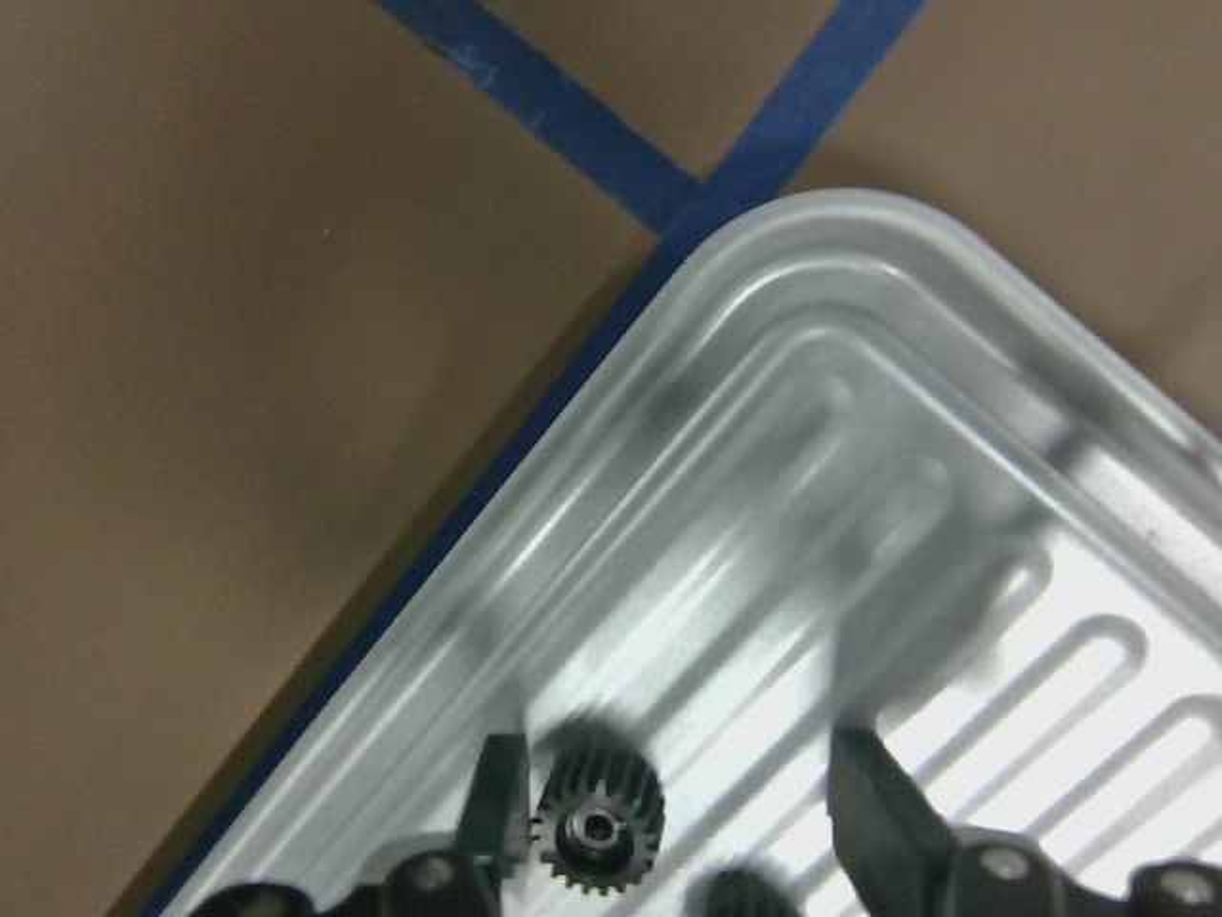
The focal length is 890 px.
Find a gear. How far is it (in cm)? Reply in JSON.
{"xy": [600, 820], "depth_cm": 14.7}
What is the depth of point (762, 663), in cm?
14.9
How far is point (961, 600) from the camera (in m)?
0.142
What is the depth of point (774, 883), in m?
0.157
